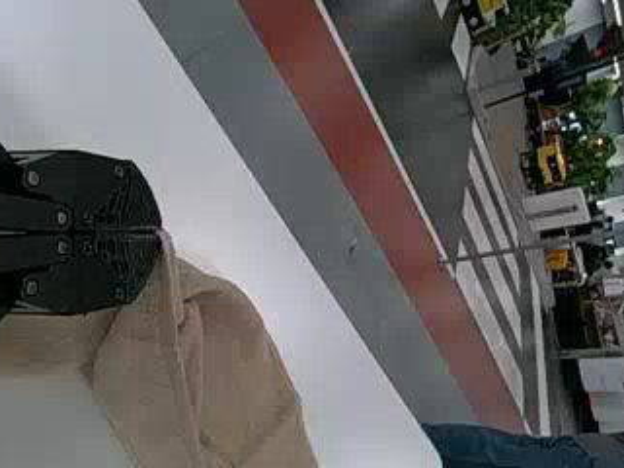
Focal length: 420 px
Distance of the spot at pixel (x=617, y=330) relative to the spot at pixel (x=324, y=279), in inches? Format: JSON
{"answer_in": 309}
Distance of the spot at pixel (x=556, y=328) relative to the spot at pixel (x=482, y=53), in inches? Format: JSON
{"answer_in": 207}
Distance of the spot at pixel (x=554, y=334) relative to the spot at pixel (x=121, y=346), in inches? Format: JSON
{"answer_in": 354}
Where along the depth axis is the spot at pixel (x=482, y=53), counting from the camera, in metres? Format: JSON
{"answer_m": 7.66}
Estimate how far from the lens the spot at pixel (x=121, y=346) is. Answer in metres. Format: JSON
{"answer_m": 0.31}
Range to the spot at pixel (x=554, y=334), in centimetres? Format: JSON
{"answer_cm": 782}
